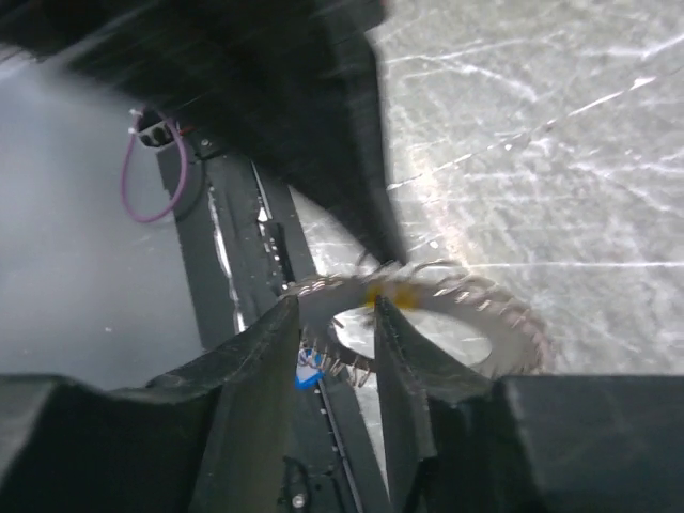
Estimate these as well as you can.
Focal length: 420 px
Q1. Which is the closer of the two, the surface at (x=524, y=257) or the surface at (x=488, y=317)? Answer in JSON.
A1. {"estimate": "surface at (x=488, y=317)"}

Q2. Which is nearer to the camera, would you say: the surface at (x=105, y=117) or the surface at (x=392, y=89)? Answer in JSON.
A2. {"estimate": "surface at (x=392, y=89)"}

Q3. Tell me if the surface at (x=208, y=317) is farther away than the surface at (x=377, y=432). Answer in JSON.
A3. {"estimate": true}

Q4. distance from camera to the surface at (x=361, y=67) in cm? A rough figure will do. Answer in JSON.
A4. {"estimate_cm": 10}

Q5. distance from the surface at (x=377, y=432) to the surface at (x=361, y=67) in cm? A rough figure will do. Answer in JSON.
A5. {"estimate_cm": 39}

